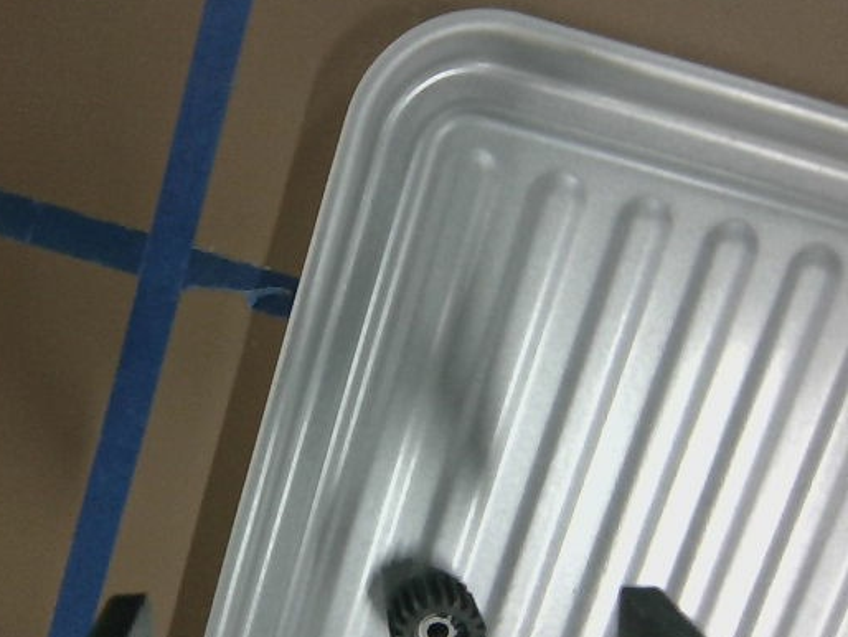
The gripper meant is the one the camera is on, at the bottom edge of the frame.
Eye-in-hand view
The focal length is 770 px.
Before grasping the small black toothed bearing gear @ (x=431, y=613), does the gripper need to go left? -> no
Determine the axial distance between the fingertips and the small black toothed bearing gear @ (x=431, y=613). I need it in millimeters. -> 11 mm
